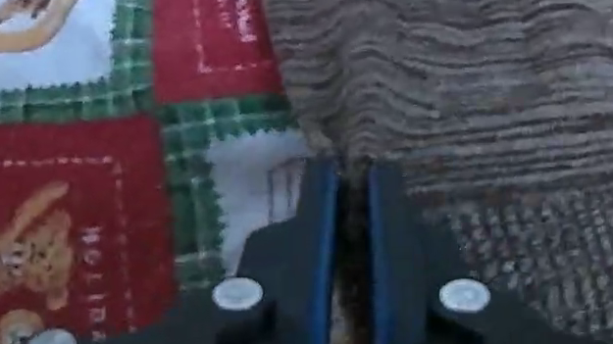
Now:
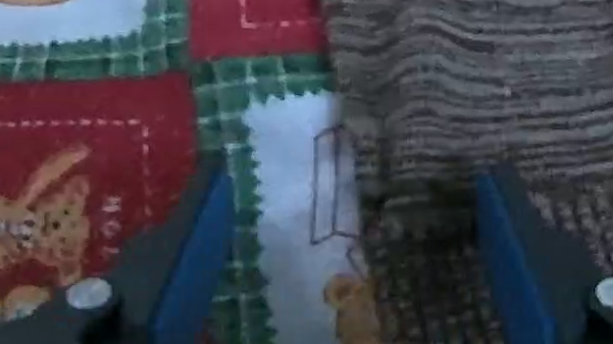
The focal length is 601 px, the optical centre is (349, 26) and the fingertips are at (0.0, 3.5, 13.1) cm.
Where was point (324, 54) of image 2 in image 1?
[277, 92]
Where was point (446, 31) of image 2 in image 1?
[385, 56]
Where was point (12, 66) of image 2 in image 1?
out of view
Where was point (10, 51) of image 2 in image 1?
out of view
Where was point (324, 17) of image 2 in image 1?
[275, 60]
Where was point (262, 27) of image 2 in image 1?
[218, 72]
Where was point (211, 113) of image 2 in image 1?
[176, 151]
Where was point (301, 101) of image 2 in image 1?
[255, 138]
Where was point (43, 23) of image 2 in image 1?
[18, 68]
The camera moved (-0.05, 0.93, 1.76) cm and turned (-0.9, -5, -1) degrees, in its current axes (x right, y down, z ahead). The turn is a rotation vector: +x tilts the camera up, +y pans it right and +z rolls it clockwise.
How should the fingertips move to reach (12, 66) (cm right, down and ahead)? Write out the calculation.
Match in image 1: out of view, so can't triangulate
Depth ≈ 13.9 cm
Right of the camera ≈ -8.8 cm
Down from the camera ≈ 1.0 cm
From the fingertips = (right, down, depth) − fingertips = (-8.8, 1.0, 13.9) − (0.0, 3.5, 13.1) = (-8.8, -2.5, 0.8) cm
Between the fingers? no
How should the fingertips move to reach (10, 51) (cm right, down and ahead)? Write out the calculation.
Match in image 1: out of view, so can't triangulate
Depth ≈ 14.2 cm
Right of the camera ≈ -9.0 cm
Down from the camera ≈ 0.7 cm
From the fingertips = (right, down, depth) − fingertips = (-9.0, 0.7, 14.2) − (0.0, 3.5, 13.1) = (-9.0, -2.8, 1.1) cm
Between the fingers? no
